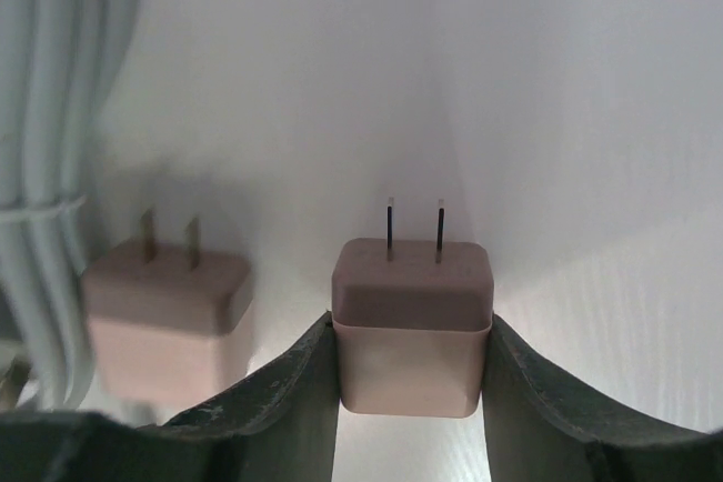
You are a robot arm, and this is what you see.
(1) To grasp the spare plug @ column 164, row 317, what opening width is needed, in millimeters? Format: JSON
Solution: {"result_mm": 52}
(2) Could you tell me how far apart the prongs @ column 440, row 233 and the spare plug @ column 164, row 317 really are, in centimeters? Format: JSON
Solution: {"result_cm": 8.0}
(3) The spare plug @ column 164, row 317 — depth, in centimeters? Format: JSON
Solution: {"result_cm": 13.1}
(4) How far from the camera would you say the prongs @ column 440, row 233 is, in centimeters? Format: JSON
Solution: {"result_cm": 14.3}
